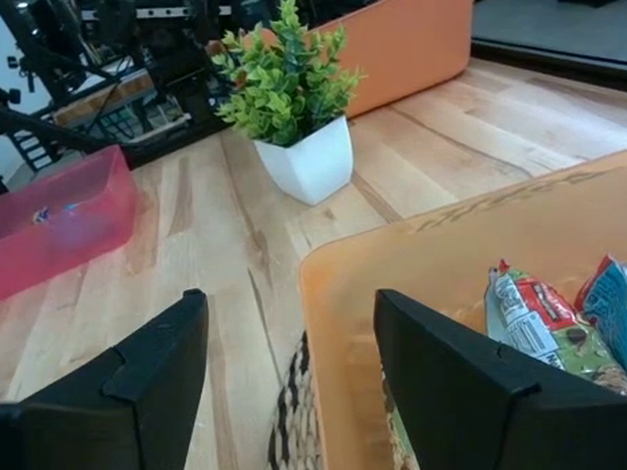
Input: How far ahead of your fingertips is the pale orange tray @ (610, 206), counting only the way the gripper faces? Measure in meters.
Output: About 0.110 meters.
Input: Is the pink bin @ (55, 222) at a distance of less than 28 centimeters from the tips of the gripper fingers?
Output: Nope
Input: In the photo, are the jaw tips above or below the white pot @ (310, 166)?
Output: The jaw tips appear below the white pot @ (310, 166) in the photo.
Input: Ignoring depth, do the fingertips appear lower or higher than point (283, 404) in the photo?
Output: The fingertips are higher in the photo.
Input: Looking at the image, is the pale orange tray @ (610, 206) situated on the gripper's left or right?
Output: My answer: right.
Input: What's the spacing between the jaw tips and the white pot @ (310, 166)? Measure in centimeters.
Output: Close to 28.9 centimeters.
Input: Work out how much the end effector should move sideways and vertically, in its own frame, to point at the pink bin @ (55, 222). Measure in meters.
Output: Shift 0.230 meters left and 0.096 meters down.
